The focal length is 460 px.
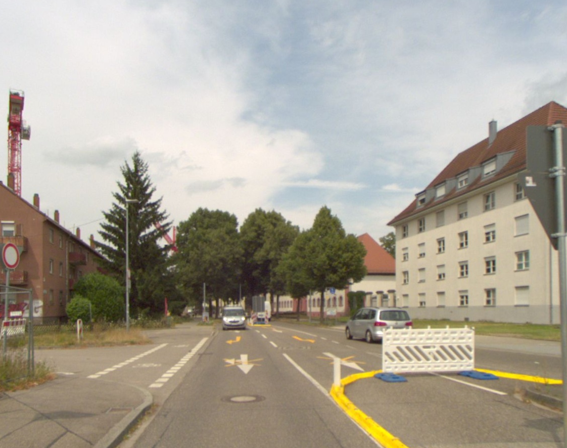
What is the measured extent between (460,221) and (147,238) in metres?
32.0

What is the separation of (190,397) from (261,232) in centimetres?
6430

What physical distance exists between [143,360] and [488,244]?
1338 inches

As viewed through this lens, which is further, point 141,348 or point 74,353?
point 141,348

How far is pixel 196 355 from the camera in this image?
16.4 metres

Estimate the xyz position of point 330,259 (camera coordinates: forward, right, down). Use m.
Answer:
(42.52, 4.08, 3.34)

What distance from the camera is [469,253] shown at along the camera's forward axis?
142ft

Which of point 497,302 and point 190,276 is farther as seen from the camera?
point 190,276

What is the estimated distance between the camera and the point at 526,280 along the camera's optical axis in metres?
35.9

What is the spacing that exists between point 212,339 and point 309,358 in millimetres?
10196

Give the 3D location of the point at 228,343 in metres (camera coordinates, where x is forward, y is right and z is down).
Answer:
(21.26, -2.68, 5.67)

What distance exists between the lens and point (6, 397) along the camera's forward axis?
23.8ft

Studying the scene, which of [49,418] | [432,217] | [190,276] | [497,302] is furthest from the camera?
[190,276]

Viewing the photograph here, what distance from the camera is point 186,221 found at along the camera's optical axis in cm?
7423

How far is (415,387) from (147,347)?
13993mm

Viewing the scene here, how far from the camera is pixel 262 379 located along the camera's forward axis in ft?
34.5

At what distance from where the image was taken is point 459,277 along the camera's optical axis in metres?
44.3

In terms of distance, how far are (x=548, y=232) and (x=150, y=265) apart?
45859 millimetres

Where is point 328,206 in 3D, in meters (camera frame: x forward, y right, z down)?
(45.40, 4.03, -1.47)

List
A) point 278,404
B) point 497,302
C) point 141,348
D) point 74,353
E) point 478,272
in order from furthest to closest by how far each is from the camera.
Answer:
point 478,272 → point 497,302 → point 141,348 → point 74,353 → point 278,404

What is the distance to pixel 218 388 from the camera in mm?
9332

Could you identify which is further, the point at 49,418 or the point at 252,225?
the point at 252,225

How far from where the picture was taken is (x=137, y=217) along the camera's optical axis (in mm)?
48744
